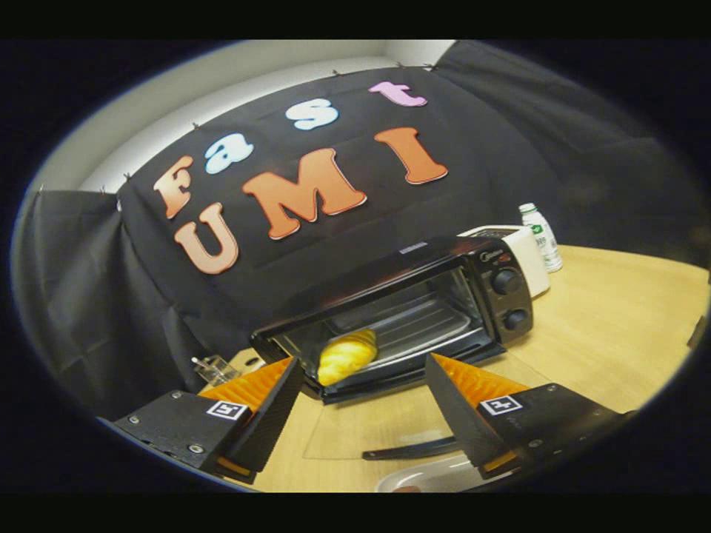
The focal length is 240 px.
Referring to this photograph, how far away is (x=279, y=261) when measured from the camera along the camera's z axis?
2.556 ft

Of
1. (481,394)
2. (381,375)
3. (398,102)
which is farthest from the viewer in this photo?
(398,102)

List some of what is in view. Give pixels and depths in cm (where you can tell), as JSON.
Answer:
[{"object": "black toaster oven", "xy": [415, 296]}, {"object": "white appliance", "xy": [522, 252], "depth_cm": 32.1}, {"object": "white plate", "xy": [429, 477]}, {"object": "pale wooden tabletop", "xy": [622, 333]}, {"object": "yellow croissant-like pastry", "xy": [346, 355]}]

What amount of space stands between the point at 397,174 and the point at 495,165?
38.2 centimetres

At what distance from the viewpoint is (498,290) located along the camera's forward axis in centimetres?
22.6

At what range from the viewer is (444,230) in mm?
736

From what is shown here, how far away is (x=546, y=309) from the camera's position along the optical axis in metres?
0.28

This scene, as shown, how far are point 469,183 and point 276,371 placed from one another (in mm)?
831

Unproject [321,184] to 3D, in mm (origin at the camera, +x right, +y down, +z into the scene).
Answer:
(-110, -303, 723)

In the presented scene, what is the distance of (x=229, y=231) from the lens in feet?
2.51

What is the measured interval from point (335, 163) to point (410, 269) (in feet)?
2.02

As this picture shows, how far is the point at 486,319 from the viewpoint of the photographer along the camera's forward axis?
23.9cm

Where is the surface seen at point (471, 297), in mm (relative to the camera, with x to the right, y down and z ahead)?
(134, 41, 251)

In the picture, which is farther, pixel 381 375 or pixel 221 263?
pixel 221 263

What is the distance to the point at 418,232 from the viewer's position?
2.440ft

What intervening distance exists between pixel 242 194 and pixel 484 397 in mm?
875

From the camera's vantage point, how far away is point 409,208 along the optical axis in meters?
0.73

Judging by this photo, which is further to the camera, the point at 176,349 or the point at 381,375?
the point at 176,349
